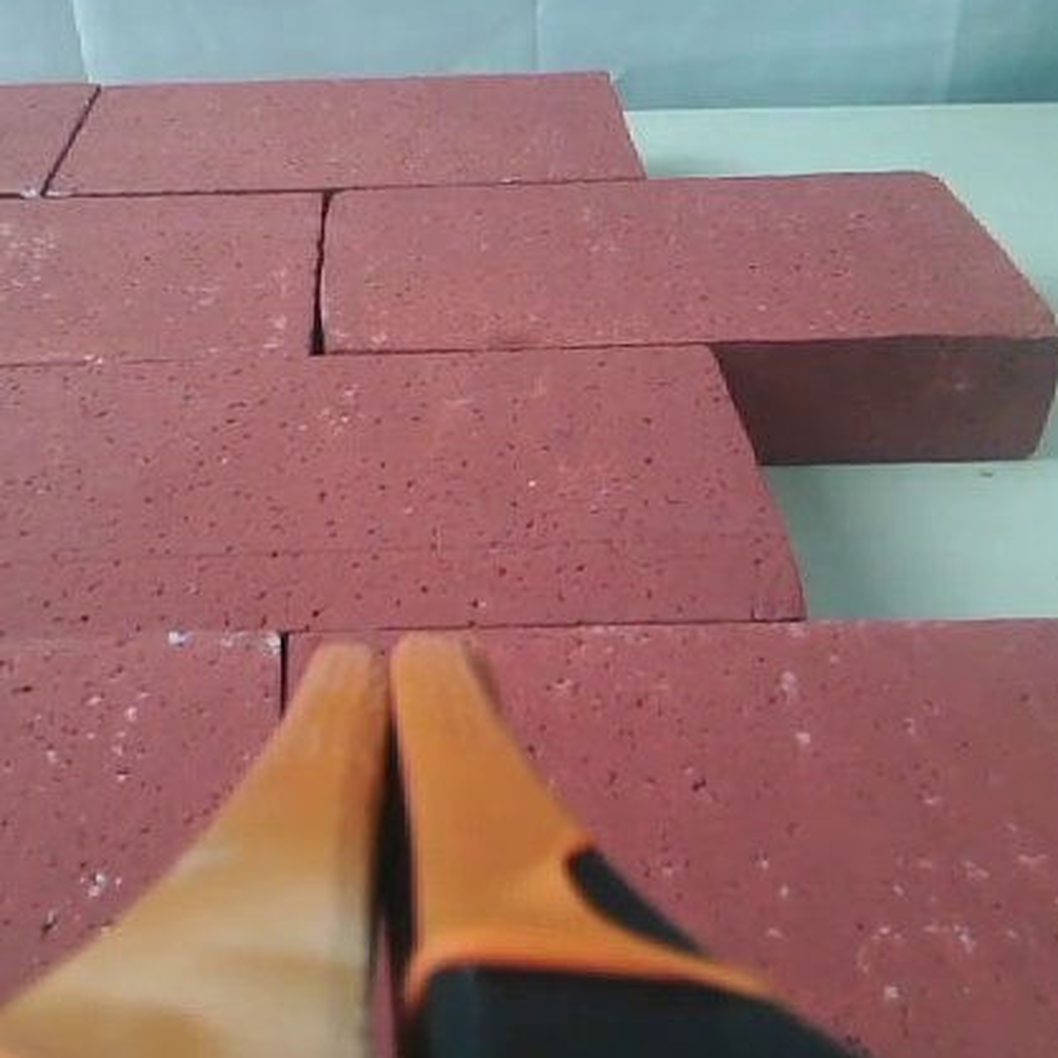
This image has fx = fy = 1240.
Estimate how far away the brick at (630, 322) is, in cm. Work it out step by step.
Actual size ≈ 23.2 cm
Opposite edges: (325, 329), (1049, 313)
Apparent size = √((1049 - 325)² + (329 - 313)²) = 724 px
Distance = focal length × actual size / apparent size = 1240 × 23.2 / 724 = 39.7 cm
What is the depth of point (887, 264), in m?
0.430
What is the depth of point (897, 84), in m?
0.689
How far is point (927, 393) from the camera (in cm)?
40.6
